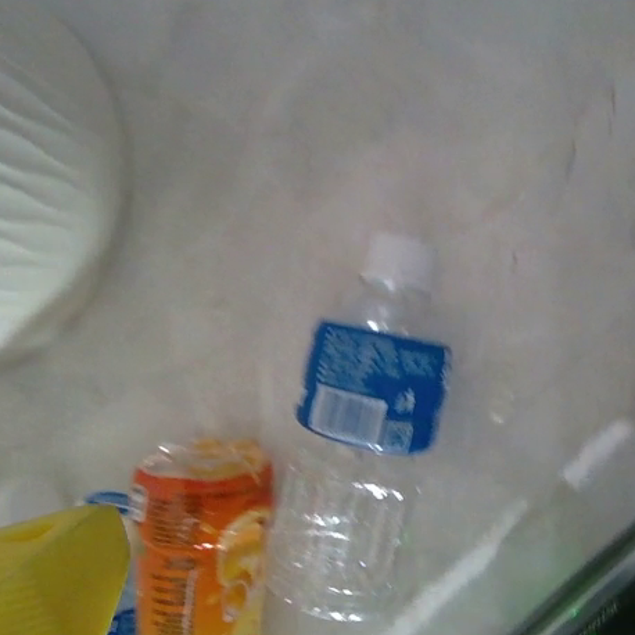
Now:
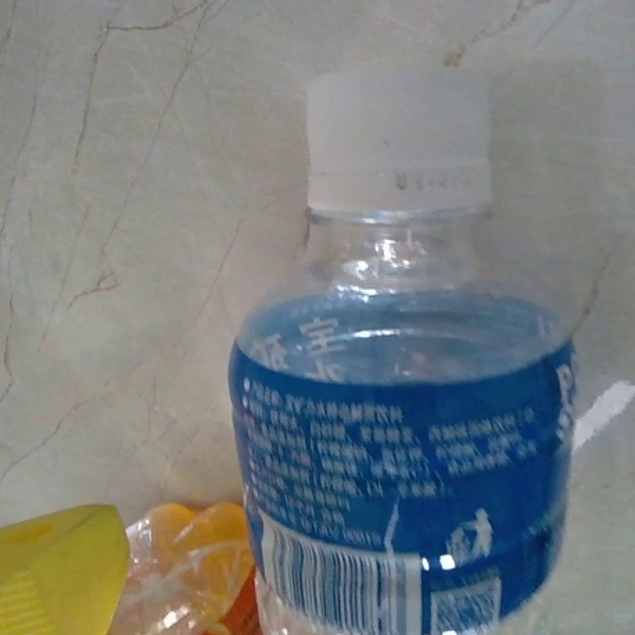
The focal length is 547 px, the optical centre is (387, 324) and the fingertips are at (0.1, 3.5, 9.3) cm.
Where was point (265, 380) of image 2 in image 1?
[339, 326]
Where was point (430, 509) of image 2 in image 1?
[394, 383]
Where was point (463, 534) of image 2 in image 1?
[402, 396]
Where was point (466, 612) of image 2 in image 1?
[398, 435]
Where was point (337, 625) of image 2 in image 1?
[343, 432]
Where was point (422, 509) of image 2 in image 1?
[392, 382]
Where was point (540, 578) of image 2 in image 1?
[427, 442]
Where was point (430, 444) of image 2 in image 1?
[400, 356]
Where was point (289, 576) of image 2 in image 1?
[327, 411]
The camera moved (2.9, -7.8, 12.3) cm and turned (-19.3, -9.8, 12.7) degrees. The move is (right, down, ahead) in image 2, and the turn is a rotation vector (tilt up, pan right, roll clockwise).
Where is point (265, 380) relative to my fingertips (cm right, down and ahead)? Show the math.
Match in image 1: (339, 326)
Lens distortion: small
Without the rotation = (339, 326) rotated by (19.3, 9.8, -12.7) degrees = (413, 137)
Parallax in y = 137 − 380 = -243 px
Pixels from centre = 137 − 324 = -187 px
Depth = (focal length × move down − pixels from centre × move ahead) ÷ parallax = (547 × (-7.8) − (-187) × 12.3) ÷ (-243) = (-4266.6 − (-2300.1)) ÷ (-243) = -1966.5 ÷ (-243) = 8.1 cm
Right of the camera = (x − centre x) × depth ÷ focal length = (265 − 387) × 8.1 ÷ 547 = -1.8 cm
Down from the camera = (y − centre y) × depth ÷ focal length = (380 − 324) × 8.1 ÷ 547 = 0.8 cm
From the fingertips = (right, down, depth) − fingertips = (-1.8, 0.8, 8.1) − (0.1, 3.5, 9.3) = (-1.9, -2.7, -1.2) cm
Would the fingertips close on that exact spot? no
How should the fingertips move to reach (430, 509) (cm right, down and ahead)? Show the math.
Match in image 1: (394, 383)
Lens distortion: small
Without the rotation = (394, 383) rotated by (19.3, 9.8, -12.7) degrees = (482, 183)
Parallax in y = 183 − 509 = -326 px
Pixels from centre = 183 − 324 = -141 px
Depth = (focal length × move down − pixels from centre × move ahead) ÷ parallax = (547 × (-7.8) − (-141) × 12.3) ÷ (-326) = (-4266.6 − (-1734.3)) ÷ (-326) = -2532.3 ÷ (-326) = 7.8 cm
Right of the camera = (x − centre x) × depth ÷ focal length = (430 − 387) × 7.8 ÷ 547 = 0.6 cm
Down from the camera = (y − centre y) × depth ÷ focal length = (509 − 324) × 7.8 ÷ 547 = 2.6 cm
From the fingertips = (right, down, depth) − fingertips = (0.6, 2.6, 7.8) − (0.1, 3.5, 9.3) = (0.5, -0.9, -1.5) cm
Would the fingertips close on that exact spot? maybe
